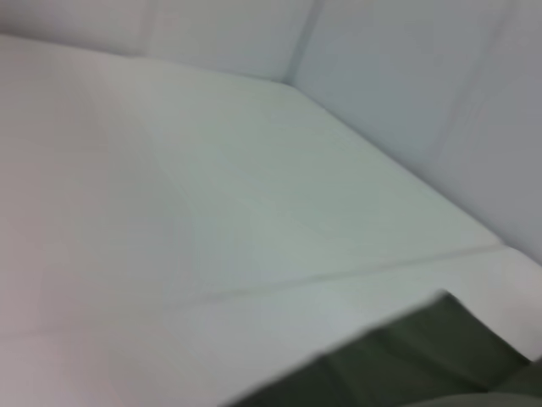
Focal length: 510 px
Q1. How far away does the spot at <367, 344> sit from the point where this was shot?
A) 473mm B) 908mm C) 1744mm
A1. A

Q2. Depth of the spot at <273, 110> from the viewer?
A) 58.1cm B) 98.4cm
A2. B

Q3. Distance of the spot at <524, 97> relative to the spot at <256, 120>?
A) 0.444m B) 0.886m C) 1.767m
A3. A

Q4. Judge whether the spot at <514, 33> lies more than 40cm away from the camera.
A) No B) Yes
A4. B

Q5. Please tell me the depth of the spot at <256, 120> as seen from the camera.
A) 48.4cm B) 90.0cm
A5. B

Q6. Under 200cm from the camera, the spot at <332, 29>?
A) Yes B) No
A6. A

